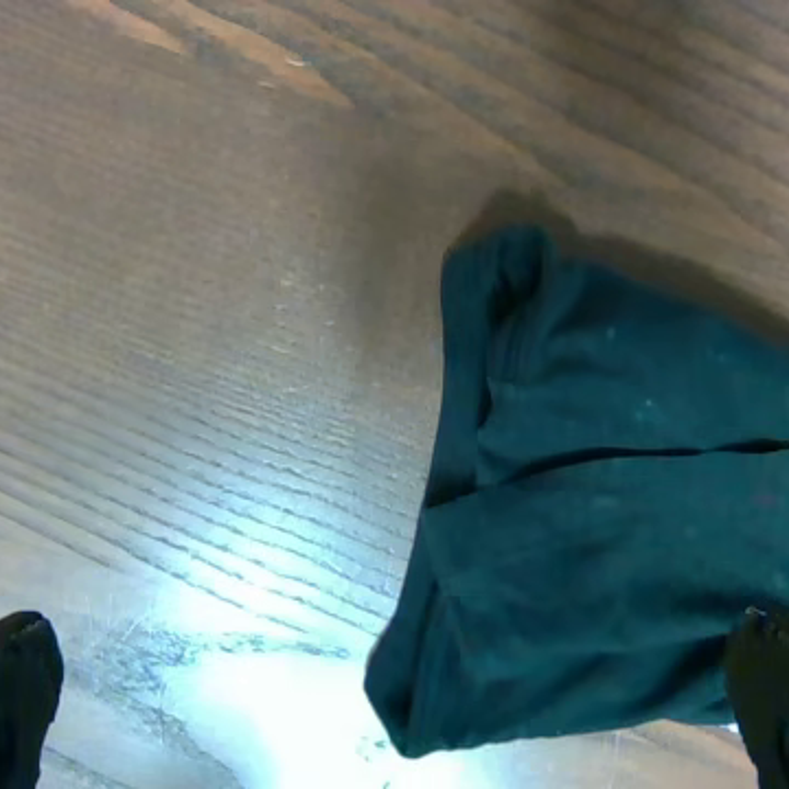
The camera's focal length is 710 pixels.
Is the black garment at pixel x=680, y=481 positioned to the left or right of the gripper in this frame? right
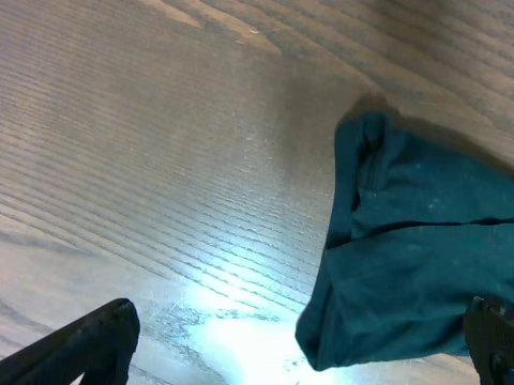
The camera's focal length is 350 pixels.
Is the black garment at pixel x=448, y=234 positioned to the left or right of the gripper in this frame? right
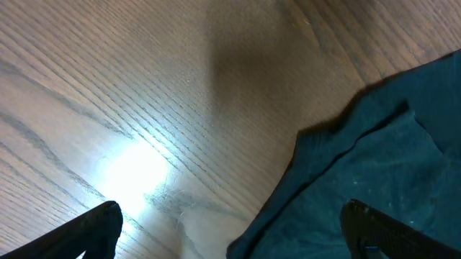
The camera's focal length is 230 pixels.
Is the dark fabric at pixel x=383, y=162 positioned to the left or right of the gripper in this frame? right
